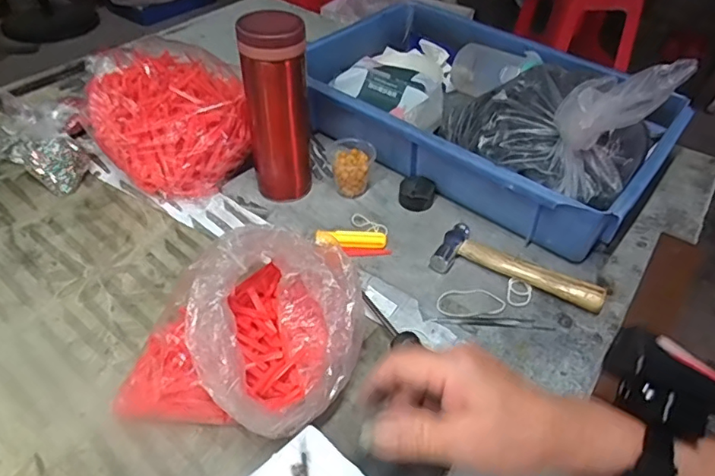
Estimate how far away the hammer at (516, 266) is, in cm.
49.7
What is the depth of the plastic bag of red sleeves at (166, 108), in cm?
58.4
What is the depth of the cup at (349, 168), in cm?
58.0
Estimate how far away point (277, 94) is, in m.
0.503
